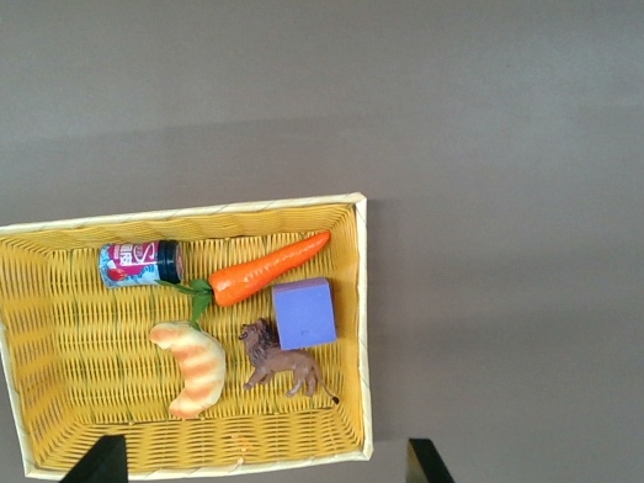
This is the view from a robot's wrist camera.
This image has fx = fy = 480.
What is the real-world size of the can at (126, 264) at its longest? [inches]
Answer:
About 3.3 inches
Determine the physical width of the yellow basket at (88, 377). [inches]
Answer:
About 15.0 inches
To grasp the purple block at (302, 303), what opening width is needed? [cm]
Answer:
About 5.9 centimeters
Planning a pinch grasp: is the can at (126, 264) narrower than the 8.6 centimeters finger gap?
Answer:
Yes
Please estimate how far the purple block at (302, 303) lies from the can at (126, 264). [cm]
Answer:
About 18.6 centimeters
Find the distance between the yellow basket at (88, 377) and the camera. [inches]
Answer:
About 22.1 inches
